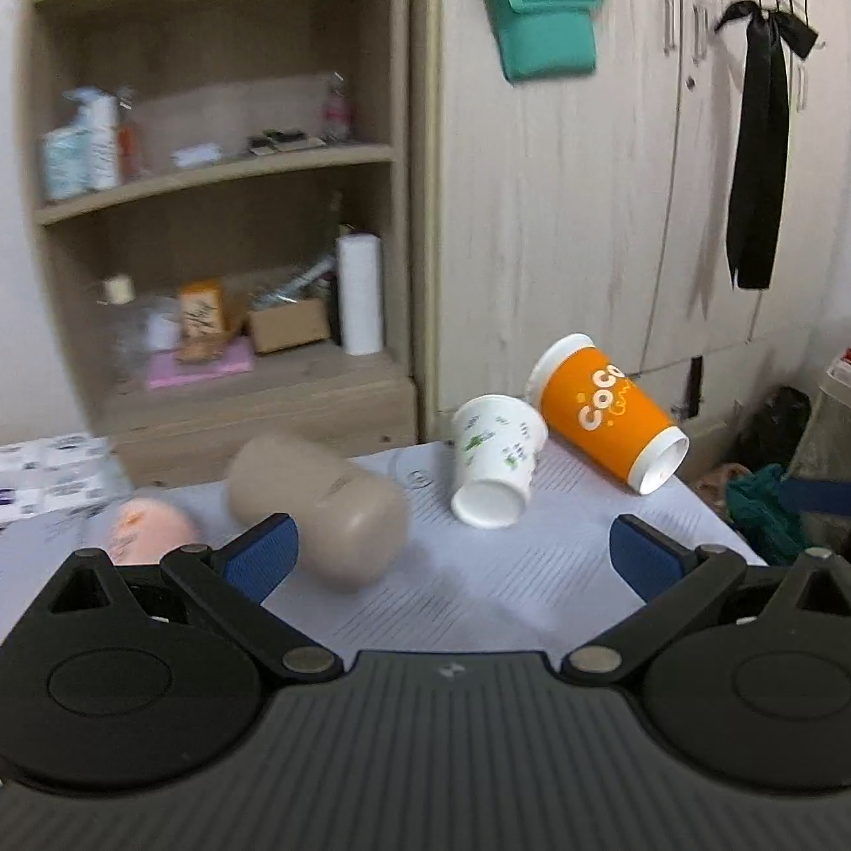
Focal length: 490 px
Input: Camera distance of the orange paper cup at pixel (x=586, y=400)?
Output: 15.0 in.
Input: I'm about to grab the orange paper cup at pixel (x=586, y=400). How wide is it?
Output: 2.7 in.
